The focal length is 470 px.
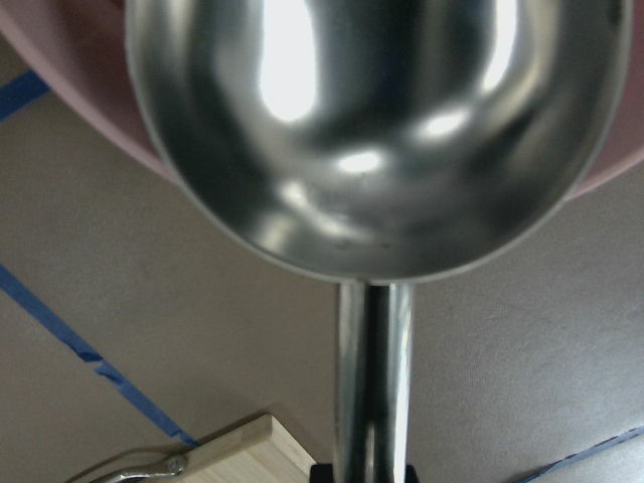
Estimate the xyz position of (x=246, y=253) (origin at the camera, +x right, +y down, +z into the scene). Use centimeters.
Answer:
(-3.9, 0.7, 23.2)

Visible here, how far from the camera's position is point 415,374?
0.289 meters

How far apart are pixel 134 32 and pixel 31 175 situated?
0.417 ft

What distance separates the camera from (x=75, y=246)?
219mm

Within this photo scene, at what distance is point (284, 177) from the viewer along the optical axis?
114mm

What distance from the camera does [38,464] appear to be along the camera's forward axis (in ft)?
0.937

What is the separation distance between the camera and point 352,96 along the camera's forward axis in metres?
0.118

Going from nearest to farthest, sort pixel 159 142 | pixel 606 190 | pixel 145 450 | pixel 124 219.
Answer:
pixel 159 142, pixel 124 219, pixel 606 190, pixel 145 450

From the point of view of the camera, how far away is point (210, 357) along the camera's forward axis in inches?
10.31

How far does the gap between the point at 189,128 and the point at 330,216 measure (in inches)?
1.54

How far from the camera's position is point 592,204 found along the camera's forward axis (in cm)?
24.4

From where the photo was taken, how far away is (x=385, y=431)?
104 millimetres

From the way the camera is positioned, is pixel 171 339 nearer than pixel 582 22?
No

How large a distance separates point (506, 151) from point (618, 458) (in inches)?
14.42

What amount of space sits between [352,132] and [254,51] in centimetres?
3.1

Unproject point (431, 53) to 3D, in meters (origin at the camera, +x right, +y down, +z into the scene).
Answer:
(0.027, -0.047, 0.117)

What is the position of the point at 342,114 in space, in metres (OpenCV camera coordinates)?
(0.005, -0.032, 0.118)

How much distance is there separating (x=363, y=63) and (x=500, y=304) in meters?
0.196

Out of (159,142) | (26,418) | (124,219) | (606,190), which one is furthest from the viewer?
(26,418)

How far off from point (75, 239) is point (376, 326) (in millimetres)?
172

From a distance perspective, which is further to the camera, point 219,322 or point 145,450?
point 145,450

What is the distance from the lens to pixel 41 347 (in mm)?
244

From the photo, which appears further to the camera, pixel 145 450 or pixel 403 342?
pixel 145 450
